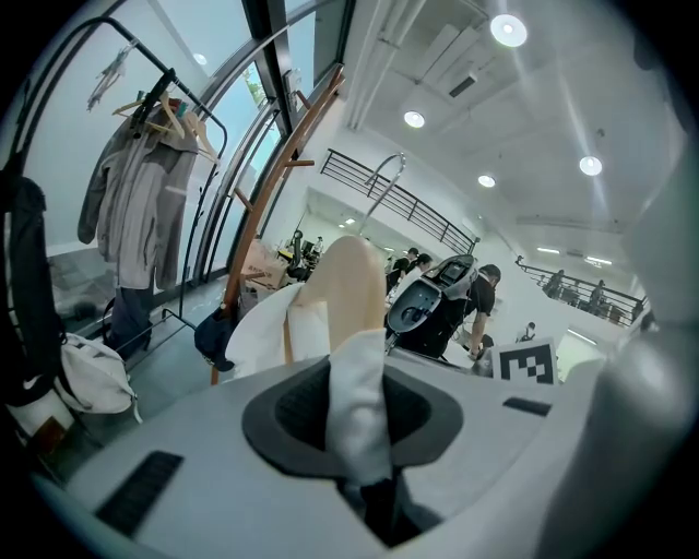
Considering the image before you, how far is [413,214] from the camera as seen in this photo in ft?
16.18

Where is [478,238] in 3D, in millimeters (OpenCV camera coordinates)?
(5346, -1589, 5633)

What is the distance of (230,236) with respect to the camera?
2066mm

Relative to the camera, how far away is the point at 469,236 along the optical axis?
5.55m

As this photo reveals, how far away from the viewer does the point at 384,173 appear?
4.47 m

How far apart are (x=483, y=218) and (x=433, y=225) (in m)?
2.60

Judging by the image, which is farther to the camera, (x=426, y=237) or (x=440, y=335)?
(x=426, y=237)

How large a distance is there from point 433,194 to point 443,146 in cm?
162.0

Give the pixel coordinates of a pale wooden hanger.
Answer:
(344,288)

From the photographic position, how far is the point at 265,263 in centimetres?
249.0

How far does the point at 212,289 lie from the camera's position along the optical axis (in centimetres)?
174.7

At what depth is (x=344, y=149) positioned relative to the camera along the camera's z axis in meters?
4.07

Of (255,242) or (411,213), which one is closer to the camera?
(255,242)

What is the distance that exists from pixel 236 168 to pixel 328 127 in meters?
2.77

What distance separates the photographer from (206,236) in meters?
1.43

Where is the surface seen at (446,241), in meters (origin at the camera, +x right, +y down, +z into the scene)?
(3.548, -1.290, 5.416)

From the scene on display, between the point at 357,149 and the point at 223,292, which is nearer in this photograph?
the point at 223,292

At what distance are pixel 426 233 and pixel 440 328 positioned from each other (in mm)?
4953
